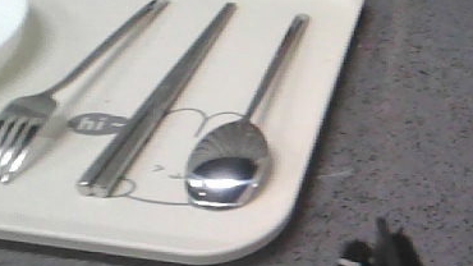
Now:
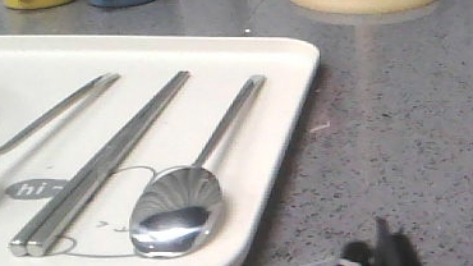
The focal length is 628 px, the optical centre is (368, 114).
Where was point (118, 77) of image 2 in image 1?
[168, 3]
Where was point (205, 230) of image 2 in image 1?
[253, 184]
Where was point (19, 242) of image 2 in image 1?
[86, 183]
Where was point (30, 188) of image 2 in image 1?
[90, 123]
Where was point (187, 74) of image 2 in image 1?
[234, 7]
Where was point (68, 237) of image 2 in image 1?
[128, 179]
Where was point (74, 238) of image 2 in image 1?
[134, 181]
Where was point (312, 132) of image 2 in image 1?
[352, 85]
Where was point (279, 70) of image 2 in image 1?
[323, 11]
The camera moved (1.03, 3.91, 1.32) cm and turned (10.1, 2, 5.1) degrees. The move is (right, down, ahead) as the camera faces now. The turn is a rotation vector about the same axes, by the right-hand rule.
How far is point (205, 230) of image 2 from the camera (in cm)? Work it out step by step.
Match in image 1: (253, 184)
Lens distortion: small
Corrected for the turn = (253, 184) rotated by (-10.1, -2, -5.1) degrees = (237, 312)
Shift in y = 312 - 230 = 82 px
Pixels from centre = 312 - 114 = 198 px
Depth = (focal length * move down - pixels from centre * move ahead) / shift = (628 * 3.91 - 198 * 1.32) / 82 = (2455.48 - 261.36) / 82 = 2194.12 / 82 = 26.8 cm
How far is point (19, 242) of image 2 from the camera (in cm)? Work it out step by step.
Match in image 1: (86, 183)
Lens distortion: too large to triangulate
Depth by eye: about 25.5 cm
